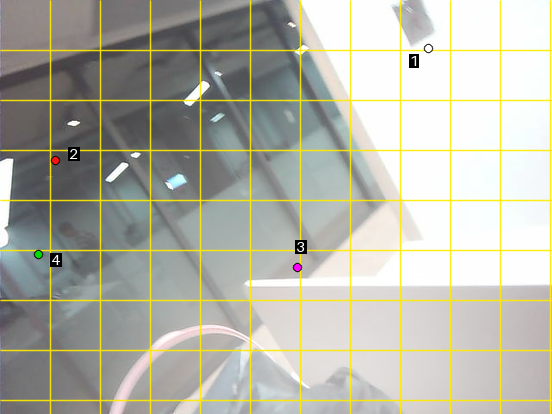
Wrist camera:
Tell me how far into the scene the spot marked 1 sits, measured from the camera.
6.0 ft from the camera.
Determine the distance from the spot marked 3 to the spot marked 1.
8.2 ft or so.
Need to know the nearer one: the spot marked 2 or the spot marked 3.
The spot marked 2 is nearer.
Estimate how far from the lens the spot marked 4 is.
Depth: 9.1 ft.
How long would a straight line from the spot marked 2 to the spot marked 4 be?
Around 2.4 ft, point to point.
